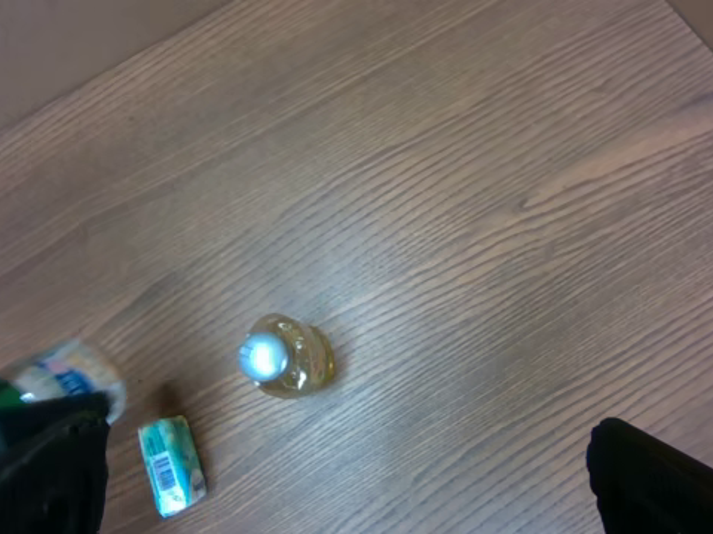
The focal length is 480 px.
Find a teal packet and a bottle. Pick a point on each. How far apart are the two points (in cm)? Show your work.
Teal packet: pixel (171, 459), depth ≈ 40.2 cm
Bottle: pixel (285, 356), depth ≈ 37.1 cm
Offset in the image plane ≈ 13.7 cm
Depth offset = 40.2 − 37.1 = 3.1 cm
Distance = √(offset in the image plane² + depth offset²) = √(13.7² + 3.1²) = 14.0 cm
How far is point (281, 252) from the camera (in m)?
0.48
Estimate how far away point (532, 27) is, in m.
0.51
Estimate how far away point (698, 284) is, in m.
0.44
